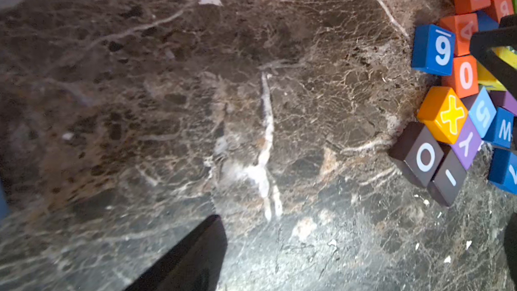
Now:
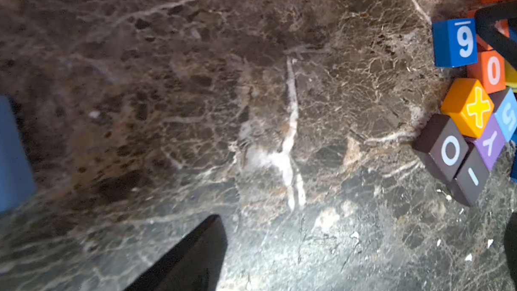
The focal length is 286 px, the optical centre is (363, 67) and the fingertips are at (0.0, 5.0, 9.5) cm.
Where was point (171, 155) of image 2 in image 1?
[146, 173]
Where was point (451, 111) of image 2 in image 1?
[426, 119]
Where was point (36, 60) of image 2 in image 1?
[8, 86]
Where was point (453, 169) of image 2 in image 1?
[428, 174]
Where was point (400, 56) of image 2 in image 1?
[375, 67]
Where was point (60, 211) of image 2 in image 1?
[33, 231]
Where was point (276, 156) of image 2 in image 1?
[252, 169]
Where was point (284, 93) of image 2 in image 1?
[260, 107]
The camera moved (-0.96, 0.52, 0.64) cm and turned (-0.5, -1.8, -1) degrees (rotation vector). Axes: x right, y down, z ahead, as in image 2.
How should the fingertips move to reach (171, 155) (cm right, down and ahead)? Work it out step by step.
Same point in image 1: (146, 173)
Lens distortion: small
Without the rotation = (146, 173) rotated by (0.5, 1.8, 1) degrees = (159, 164)
Shift in x = 159 - 171 = -12 px
Pixels from centre = 159 - 363 = -204 px
Depth = (focal length * move right - pixels from centre * move ahead) / shift = (286 * (-0.96) - (-204) * 0.64) / (-12) = (-274.56 - (-130.56)) / (-12) = -144 / (-12) = 12.0 cm
Right of the camera: about -8.0 cm
Down from the camera: about 3.5 cm
Offset = (right, down, depth) - fingertips = (-8.0, 3.5, 12.0) - (0.0, 5.0, 9.5) = (-8.0, -1.5, 2.5) cm
Is that point where the fingertips would close? no
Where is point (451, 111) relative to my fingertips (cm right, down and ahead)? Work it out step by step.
Same point in image 1: (426, 119)
Lens distortion: small
Without the rotation = (426, 119) rotated by (0.5, 1.8, 1) degrees = (434, 118)
Shift in x = 434 - 451 = -17 px
Pixels from centre = 434 - 363 = 71 px
Depth = (focal length * move right - pixels from centre * move ahead) / shift = (286 * (-0.96) - 71 * 0.64) / (-17) = (-274.56 - 45.44) / (-17) = -320 / (-17) = 18.8 cm
Right of the camera: about 5.8 cm
Down from the camera: about 2.7 cm
Offset = (right, down, depth) - fingertips = (5.8, 2.7, 18.8) - (0.0, 5.0, 9.5) = (5.8, -2.3, 9.3) cm
Is that point where the fingertips would close? no
